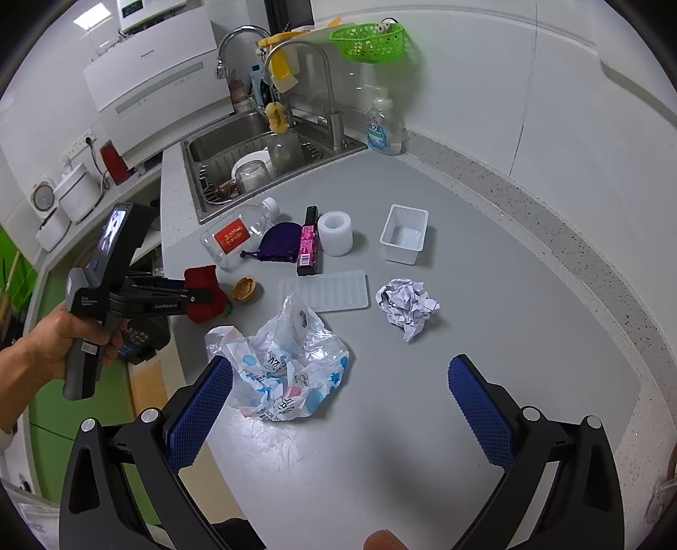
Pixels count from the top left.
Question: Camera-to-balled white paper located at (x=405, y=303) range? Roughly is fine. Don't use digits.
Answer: two hundred fifty-two millimetres

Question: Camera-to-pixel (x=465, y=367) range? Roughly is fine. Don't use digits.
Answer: ninety-three millimetres

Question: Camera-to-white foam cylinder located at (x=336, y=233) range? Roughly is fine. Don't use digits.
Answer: three hundred eighteen millimetres

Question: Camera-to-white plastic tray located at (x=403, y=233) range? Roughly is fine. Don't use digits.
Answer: three hundred sixty-three millimetres

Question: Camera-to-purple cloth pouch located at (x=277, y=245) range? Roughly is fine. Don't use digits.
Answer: three hundred sixty millimetres

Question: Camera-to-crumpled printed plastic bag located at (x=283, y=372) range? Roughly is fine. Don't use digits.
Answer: two hundred thirty-seven millimetres

